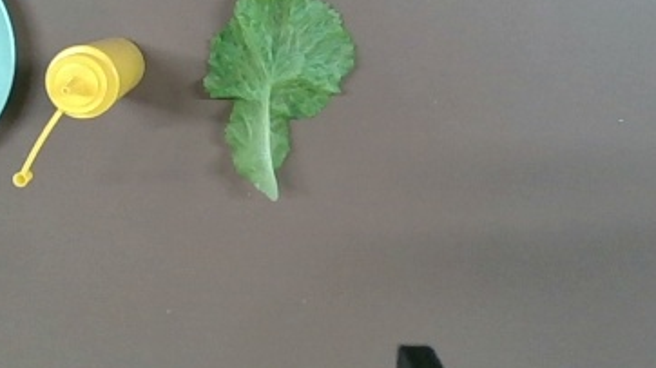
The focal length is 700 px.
To shift the view from the yellow squeeze bottle at 91,75 toward the green lettuce leaf at 281,57, should the camera pan left or right?
A: left
B: right
Answer: B: right
To slide the green lettuce leaf at 281,57 away from the yellow squeeze bottle at 91,75, which way do I push it, left or right, from the camera's view?
A: right
B: left
Answer: A: right
